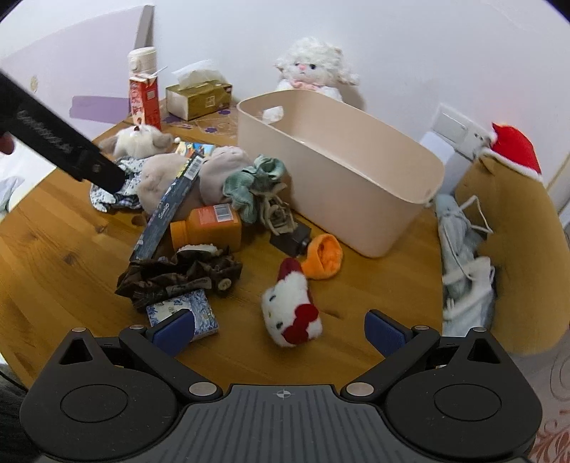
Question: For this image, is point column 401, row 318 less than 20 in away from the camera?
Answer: Yep.

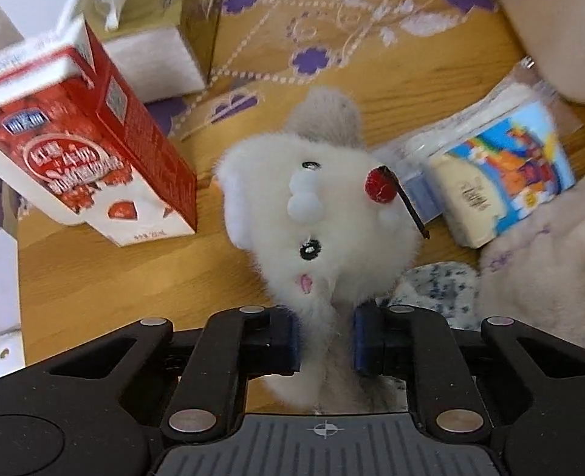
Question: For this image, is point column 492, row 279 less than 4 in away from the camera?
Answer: Nope.

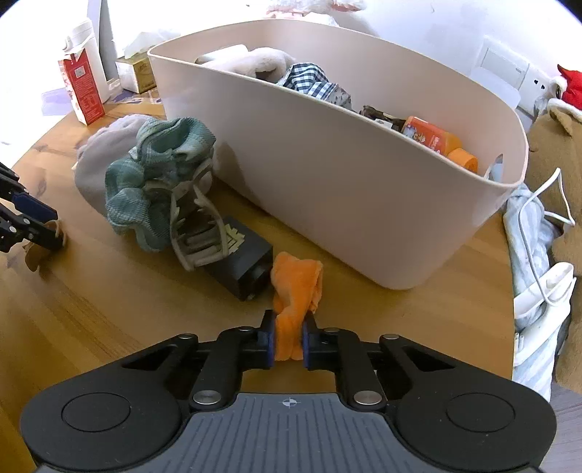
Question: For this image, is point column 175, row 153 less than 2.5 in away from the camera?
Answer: Nope.

